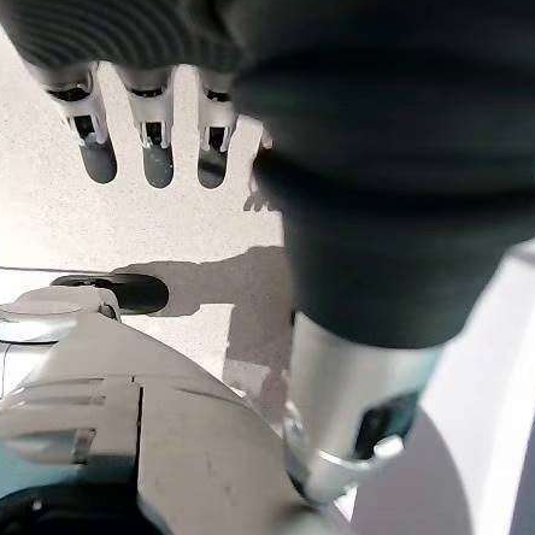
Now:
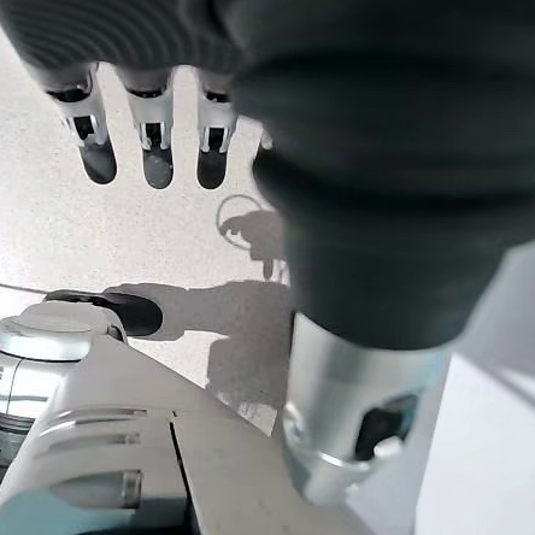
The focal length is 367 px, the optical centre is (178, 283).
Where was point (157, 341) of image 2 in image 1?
[167, 317]
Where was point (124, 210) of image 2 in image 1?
[117, 188]
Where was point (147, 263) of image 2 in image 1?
[147, 239]
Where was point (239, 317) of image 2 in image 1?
[247, 284]
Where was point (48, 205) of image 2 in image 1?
[41, 193]
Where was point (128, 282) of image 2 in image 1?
[130, 261]
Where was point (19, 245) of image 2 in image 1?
[18, 236]
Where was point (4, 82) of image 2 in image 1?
out of view
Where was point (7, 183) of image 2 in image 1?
out of view
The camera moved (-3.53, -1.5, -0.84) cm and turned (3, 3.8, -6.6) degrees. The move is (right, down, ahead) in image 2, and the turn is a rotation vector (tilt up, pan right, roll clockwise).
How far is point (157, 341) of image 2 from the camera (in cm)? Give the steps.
Same point in image 1: (167, 317)
Lens distortion: small
Without the rotation = (167, 317) rotated by (-3, -3.8, 6.6) degrees = (137, 334)
Shift in x = 137 − 157 = -20 px
Pixels from centre = 137 − 178 = -41 px
Depth = (focal length × move right − pixels from centre × move ahead) ÷ shift = (367 × (-3.53) − (-41) × (-0.84)) ÷ (-20) = (-1295.51 − 34.44) ÷ (-20) = -1329.95 ÷ (-20) = 66.5 cm
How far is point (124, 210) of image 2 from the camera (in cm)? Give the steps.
Same point in image 1: (117, 188)
Lens distortion: small
Without the rotation = (117, 188) rotated by (-3, -3.8, 6.6) degrees = (103, 199)
Shift in x = 103 − 124 = -21 px
Pixels from centre = 103 − 178 = -75 px
Depth = (focal length × move right − pixels from centre × move ahead) ÷ shift = (367 × (-3.53) − (-75) × (-0.84)) ÷ (-21) = (-1295.51 − 63) ÷ (-21) = -1358.51 ÷ (-21) = 64.7 cm
